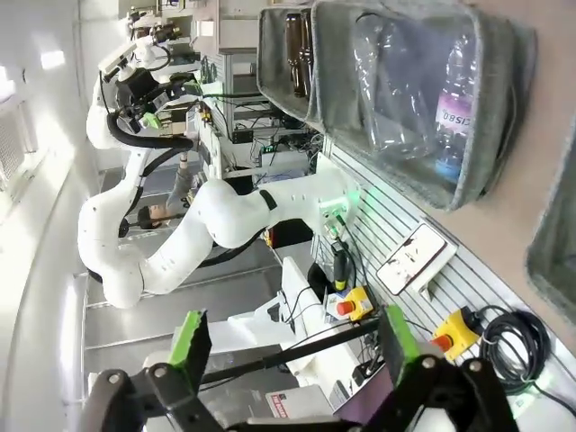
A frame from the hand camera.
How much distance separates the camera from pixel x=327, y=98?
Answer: 19.4 in
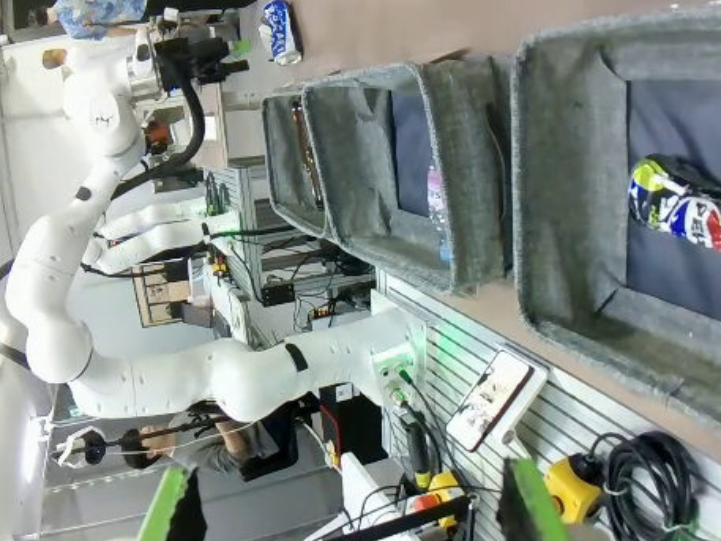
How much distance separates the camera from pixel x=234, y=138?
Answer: 95.0 in
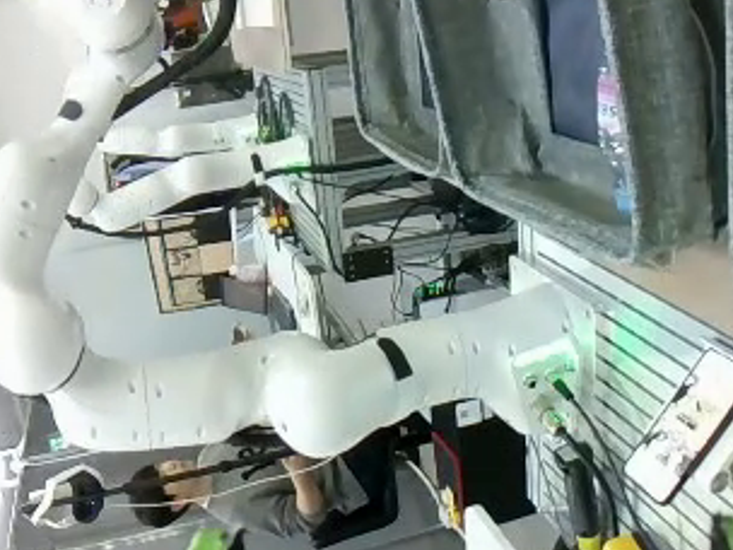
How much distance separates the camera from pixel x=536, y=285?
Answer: 43.3 in
